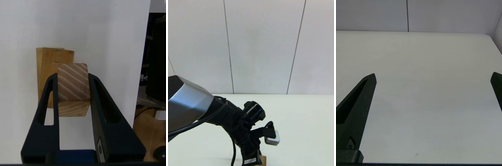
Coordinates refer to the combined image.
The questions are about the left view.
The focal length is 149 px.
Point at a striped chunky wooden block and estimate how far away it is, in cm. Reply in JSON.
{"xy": [73, 88], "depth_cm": 11.2}
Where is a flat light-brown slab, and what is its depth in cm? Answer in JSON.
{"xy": [48, 68], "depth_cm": 14.8}
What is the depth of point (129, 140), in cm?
6.9
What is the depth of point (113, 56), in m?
0.19
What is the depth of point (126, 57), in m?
0.19
